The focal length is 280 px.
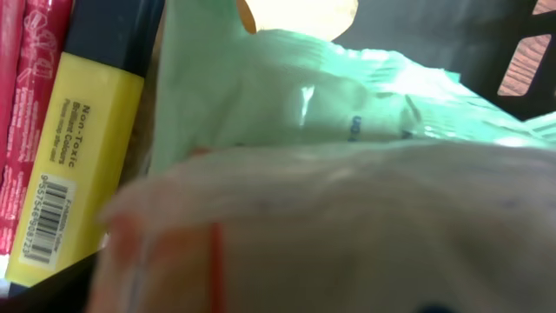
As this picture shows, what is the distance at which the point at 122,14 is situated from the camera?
0.085m

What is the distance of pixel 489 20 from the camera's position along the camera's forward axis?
0.136m

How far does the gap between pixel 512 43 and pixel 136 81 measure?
161 millimetres

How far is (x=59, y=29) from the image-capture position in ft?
0.279

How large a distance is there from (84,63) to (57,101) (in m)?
0.014

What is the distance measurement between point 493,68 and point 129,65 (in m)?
0.157

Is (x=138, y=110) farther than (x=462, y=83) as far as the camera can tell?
No

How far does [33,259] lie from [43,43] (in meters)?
0.069

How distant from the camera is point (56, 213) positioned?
0.089 m

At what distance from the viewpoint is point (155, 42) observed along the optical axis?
3.83 inches

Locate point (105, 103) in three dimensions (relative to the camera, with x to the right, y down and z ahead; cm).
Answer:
(-5.4, -1.7, 8.7)

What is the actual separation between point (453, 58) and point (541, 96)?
4.1cm

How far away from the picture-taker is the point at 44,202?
0.292ft

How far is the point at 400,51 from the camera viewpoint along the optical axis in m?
0.138

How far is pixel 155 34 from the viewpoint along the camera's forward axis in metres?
0.095

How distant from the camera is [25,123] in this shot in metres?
0.087

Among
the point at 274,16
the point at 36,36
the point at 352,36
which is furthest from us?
the point at 352,36

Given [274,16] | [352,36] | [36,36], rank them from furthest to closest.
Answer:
1. [352,36]
2. [274,16]
3. [36,36]

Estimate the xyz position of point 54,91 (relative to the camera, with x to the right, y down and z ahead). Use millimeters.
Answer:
(-69, -20, 86)

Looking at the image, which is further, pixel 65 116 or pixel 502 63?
pixel 502 63

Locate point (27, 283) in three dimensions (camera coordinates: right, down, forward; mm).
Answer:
(-82, 41, 92)

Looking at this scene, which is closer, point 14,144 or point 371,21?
point 14,144

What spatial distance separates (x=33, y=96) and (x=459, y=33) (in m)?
0.178
